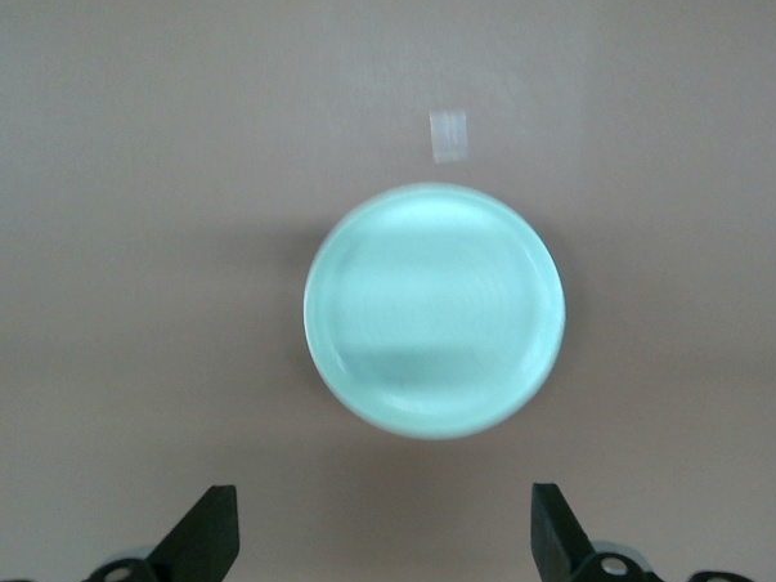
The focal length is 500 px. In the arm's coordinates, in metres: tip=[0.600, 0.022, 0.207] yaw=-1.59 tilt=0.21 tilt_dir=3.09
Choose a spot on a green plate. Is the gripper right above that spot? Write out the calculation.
Green plate: at (433, 300)
Where the gripper would land: (403, 306)
Gap right in the picture ≈ 0.022 m
Gap up in the picture ≈ 0.003 m
Picture right, in the arm's axes = (cos(yaw), sin(yaw)) = (cos(-1.59), sin(-1.59)) = (-0.019, -1.000)
Picture up, in the arm's axes = (-sin(yaw), cos(yaw)) = (1.000, -0.019)
Move = gap right * picture right + gap up * picture up = 0.022 * (-0.019, -1.000) + 0.003 * (1.000, -0.019) = (0.003, -0.022) m
Goal = tip + move = (0.600, 0.022) + (0.003, -0.022) = (0.603, 0.000) m
Distance to move = sqrt(0.003^2 + (-0.022)^2) = 0.022 m
Lined up (within 0.02 m)? 0.022 >= 0.02, so no
